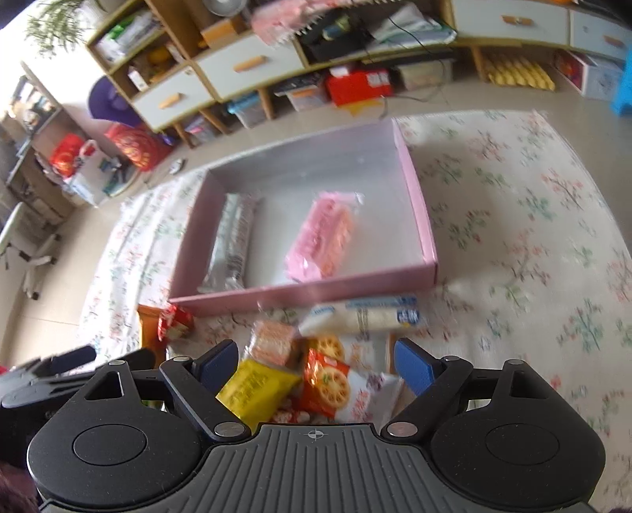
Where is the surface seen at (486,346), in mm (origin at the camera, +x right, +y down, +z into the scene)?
(130, 57, 195)

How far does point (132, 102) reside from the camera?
0.935 meters

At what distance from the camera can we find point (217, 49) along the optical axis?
2.536ft

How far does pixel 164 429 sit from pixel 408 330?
203 mm

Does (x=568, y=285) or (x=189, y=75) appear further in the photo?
(x=189, y=75)

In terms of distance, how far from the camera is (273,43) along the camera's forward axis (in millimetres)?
756

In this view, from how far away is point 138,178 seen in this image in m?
1.349

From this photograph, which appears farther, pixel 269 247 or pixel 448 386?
pixel 269 247

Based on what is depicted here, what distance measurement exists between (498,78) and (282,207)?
1050 millimetres

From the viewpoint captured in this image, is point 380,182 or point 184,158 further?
point 184,158

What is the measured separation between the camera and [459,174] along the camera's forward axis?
0.913ft

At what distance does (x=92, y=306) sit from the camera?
15.78 inches

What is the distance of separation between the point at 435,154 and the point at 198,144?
4.116 feet

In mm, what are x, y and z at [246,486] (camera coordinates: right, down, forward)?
(-12, 37, 40)

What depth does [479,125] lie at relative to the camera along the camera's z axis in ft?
0.992

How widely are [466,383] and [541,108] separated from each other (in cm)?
110.5

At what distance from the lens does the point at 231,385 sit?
0.680 feet

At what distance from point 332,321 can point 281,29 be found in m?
0.965

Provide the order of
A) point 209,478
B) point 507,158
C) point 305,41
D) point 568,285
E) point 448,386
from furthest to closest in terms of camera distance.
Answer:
point 305,41 → point 507,158 → point 568,285 → point 448,386 → point 209,478

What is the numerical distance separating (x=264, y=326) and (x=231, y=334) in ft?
0.166

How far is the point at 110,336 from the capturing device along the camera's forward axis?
1.137ft

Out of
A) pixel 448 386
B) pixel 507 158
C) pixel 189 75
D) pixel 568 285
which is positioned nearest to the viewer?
pixel 448 386

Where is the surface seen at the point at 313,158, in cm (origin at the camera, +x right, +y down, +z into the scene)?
(-0.5, -14.1, 34.4)
